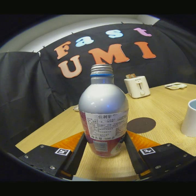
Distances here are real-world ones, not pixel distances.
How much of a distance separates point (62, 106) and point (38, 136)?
0.69 metres

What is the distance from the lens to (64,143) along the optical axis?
96 mm

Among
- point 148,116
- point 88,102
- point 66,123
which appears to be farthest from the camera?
point 66,123

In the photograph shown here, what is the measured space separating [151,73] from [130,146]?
768 mm

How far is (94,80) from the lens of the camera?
0.338 ft

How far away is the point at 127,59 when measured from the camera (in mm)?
675

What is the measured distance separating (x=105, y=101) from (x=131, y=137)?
72mm

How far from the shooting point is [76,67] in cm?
82.5

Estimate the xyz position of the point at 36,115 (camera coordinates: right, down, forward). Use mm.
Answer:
(-682, 214, 791)

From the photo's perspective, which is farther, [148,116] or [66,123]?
[66,123]

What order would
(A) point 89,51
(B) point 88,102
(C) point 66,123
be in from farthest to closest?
(A) point 89,51 > (C) point 66,123 > (B) point 88,102

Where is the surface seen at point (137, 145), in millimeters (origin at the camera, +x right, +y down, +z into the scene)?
(47, 65, 84)

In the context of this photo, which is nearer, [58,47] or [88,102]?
[88,102]

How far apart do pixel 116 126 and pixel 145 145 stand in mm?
47

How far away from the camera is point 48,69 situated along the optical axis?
891 mm

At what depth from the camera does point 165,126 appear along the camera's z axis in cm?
16.7

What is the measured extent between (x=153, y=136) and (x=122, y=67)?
684mm

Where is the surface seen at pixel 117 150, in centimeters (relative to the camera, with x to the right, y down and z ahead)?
(3.1, 9.5, 11.6)

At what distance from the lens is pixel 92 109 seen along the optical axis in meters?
0.09

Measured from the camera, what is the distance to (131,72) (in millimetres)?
695

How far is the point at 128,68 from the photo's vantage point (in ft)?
2.27

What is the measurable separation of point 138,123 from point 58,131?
0.34m

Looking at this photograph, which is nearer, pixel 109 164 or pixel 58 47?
pixel 109 164
